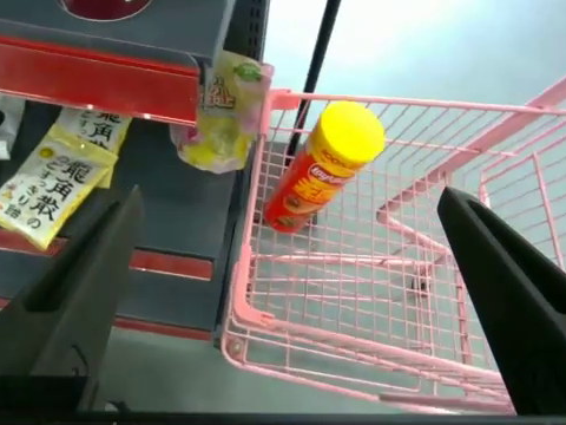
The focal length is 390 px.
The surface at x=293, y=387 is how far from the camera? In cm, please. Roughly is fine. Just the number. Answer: 104
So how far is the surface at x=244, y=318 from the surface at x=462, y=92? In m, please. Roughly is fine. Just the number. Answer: 1.62
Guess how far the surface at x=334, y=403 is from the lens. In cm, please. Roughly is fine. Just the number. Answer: 104
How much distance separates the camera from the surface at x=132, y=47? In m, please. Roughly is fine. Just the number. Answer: 0.24
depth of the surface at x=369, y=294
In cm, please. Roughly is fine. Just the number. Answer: 120
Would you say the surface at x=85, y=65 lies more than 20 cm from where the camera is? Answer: Yes.
